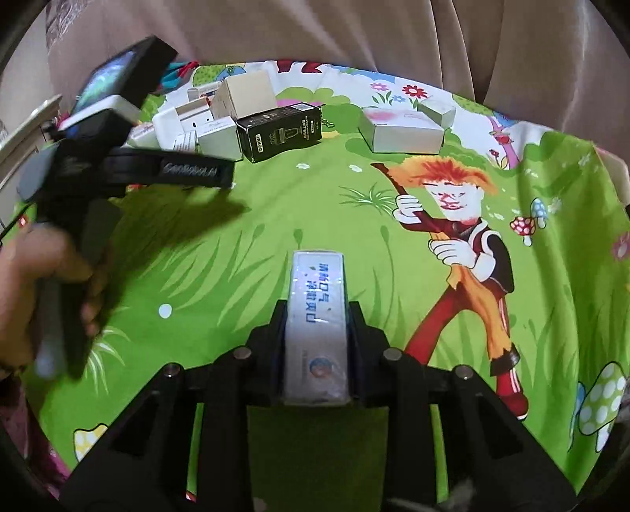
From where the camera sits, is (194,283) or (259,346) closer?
(259,346)

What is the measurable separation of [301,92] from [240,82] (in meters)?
0.206

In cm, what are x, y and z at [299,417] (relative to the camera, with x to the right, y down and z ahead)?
(-0.9, 8.1, 9.3)

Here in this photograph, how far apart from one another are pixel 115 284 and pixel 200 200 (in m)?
0.102

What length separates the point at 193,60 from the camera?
0.425m

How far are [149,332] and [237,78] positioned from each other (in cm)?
24.2

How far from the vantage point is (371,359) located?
0.076 meters

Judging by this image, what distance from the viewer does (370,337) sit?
8.7 cm

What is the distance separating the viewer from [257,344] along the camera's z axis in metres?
0.083

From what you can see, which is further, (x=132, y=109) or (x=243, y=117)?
(x=243, y=117)

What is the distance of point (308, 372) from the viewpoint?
3.18 inches

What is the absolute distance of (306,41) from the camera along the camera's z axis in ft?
1.091

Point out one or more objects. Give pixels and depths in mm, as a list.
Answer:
- black box (279,131): 219 mm
- cloth (236,244): 158 mm

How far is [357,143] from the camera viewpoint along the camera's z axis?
10.18 inches

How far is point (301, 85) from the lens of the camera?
375mm

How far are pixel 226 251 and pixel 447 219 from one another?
17.1 centimetres

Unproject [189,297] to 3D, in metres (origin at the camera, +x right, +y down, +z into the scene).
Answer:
(-0.078, 0.031, 0.131)

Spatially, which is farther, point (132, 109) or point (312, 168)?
point (312, 168)
